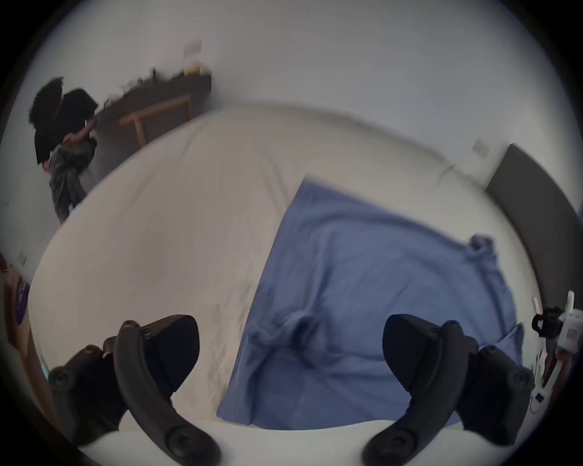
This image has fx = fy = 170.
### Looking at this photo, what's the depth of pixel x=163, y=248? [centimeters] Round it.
Approx. 21 centimeters.

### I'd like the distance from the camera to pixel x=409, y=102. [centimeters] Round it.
Approx. 67 centimeters.

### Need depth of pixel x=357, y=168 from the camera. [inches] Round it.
Approx. 17 inches.

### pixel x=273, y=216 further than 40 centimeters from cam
No.

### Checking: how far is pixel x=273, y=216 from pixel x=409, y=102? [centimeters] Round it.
Approx. 113 centimeters.

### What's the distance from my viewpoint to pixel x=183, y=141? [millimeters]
Approx. 459 millimeters.

